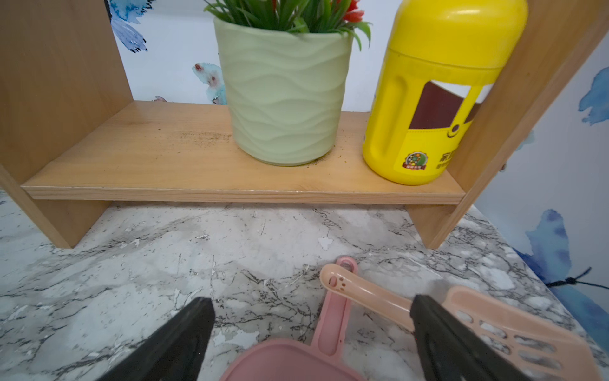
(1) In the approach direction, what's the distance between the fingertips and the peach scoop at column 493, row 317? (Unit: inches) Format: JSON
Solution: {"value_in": 1.8}
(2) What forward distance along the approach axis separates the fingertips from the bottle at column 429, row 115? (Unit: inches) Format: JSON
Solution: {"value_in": 3.4}
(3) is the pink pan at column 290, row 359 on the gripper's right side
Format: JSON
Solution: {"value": false}
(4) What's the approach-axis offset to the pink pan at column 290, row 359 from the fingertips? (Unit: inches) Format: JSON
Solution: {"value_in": 0.8}
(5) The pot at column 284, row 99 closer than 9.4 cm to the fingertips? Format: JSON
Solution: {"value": false}
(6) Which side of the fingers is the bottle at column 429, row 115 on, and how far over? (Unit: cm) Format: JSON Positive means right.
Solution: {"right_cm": 8.1}
